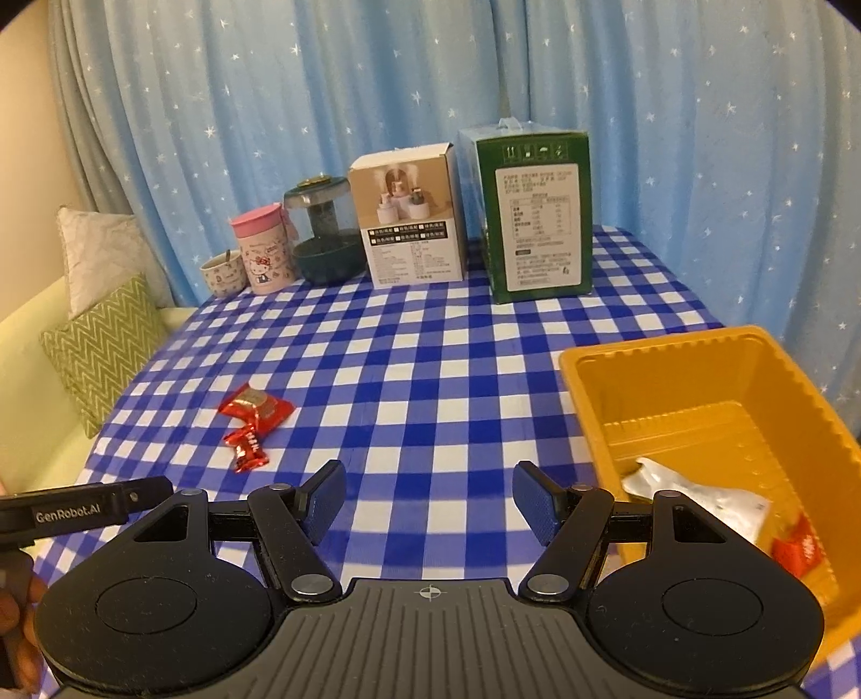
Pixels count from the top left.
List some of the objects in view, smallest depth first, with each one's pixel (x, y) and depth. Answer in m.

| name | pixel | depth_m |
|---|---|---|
| white plastic packet | [745, 512] | 0.188 |
| red snack packet | [250, 455] | 0.337 |
| red snack packet | [257, 408] | 0.362 |
| green cardboard box | [527, 187] | 0.394 |
| brown and white box | [407, 201] | 0.492 |
| dark green humidifier | [330, 250] | 0.587 |
| pink tumbler | [265, 235] | 0.593 |
| white patterned cup | [225, 277] | 0.640 |
| green zigzag pillow | [96, 355] | 0.883 |

